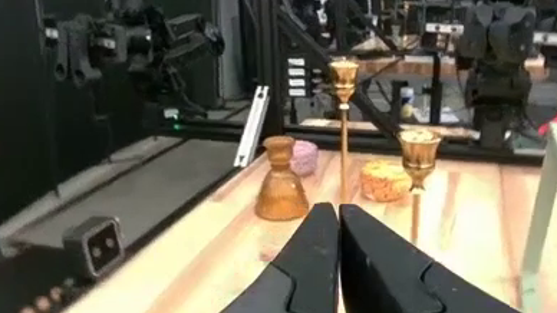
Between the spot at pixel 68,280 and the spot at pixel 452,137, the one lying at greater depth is the spot at pixel 452,137.
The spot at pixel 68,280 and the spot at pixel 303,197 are 10.7 in apart.
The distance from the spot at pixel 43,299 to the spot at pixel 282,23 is 20.7 in.
